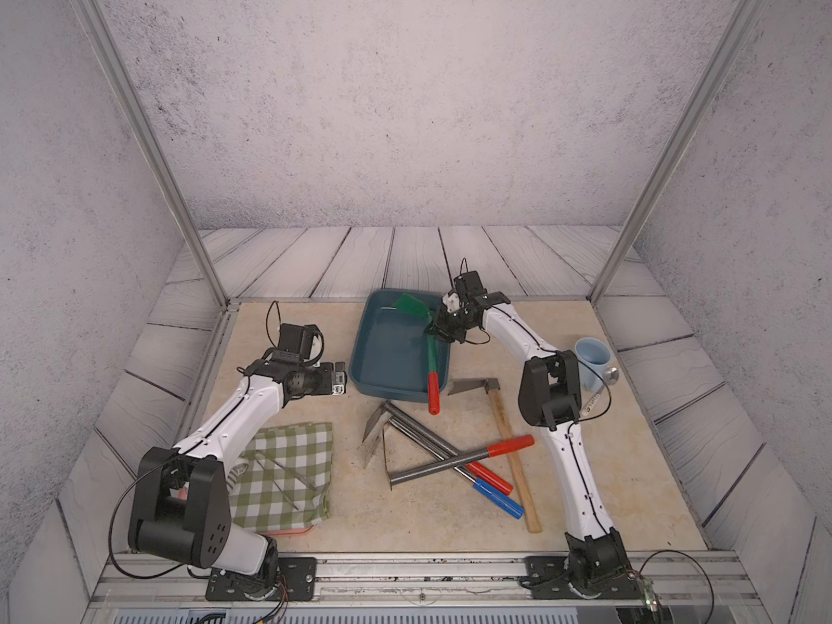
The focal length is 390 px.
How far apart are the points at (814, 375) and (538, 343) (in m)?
0.416
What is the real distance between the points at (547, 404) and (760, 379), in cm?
40.6
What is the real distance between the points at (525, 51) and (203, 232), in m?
0.887
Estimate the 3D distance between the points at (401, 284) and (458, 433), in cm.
50.0
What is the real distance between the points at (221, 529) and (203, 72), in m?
0.847
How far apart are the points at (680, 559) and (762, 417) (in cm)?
31.9
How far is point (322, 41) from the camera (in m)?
0.761
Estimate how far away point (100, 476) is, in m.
0.742
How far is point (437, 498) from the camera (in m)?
0.850
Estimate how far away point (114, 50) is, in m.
0.755
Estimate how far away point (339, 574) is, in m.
0.760
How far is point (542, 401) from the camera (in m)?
0.680
